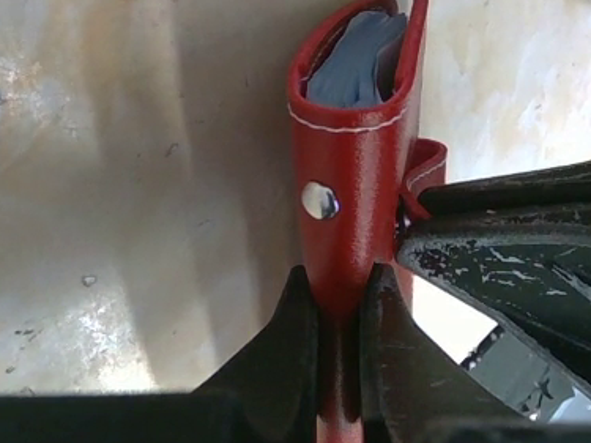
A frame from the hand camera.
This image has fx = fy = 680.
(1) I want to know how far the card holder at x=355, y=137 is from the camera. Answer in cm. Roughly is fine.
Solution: 11 centimetres
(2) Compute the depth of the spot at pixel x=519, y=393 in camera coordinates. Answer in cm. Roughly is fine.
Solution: 33 centimetres
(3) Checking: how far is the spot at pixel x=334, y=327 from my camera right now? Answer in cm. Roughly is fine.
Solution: 11 centimetres
